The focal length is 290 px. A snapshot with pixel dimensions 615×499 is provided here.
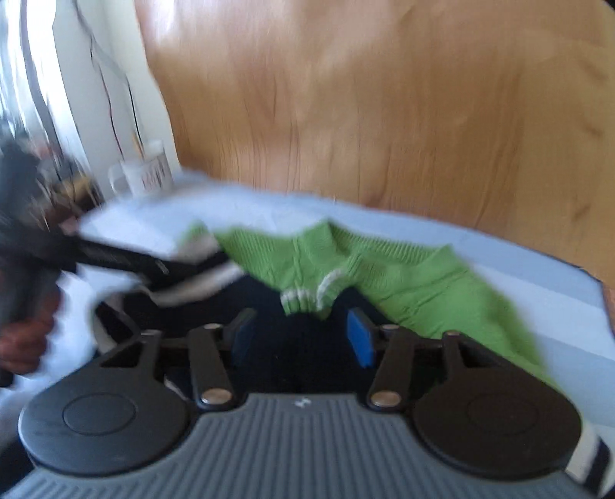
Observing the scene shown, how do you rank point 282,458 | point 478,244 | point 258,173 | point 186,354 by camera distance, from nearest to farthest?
point 282,458, point 186,354, point 478,244, point 258,173

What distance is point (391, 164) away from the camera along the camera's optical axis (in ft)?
0.87

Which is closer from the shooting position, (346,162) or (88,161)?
(346,162)

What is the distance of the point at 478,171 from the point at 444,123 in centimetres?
5.4

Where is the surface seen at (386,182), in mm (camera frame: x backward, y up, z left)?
(-282, 73, -83)

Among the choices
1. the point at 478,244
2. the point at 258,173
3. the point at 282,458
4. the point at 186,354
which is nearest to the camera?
the point at 282,458

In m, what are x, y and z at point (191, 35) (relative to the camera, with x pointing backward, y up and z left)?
(-0.278, 0.293, 0.157)

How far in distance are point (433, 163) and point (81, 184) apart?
69.0 cm

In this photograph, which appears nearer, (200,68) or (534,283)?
(534,283)

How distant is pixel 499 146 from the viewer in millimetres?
191

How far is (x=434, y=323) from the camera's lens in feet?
0.53

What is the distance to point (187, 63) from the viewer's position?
31.2 centimetres

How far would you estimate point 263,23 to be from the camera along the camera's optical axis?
8.98 inches

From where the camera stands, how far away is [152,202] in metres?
0.42

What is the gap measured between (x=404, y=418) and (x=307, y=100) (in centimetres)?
29.2

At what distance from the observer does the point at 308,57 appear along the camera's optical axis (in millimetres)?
235

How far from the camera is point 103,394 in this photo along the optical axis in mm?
47

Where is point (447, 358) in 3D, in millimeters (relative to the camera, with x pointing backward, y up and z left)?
(-70, -30, -40)

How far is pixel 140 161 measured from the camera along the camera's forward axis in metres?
0.39

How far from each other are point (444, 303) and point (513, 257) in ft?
0.41

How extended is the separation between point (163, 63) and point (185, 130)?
0.12 meters

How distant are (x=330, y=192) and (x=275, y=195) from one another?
84 mm

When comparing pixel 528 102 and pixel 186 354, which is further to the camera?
pixel 528 102
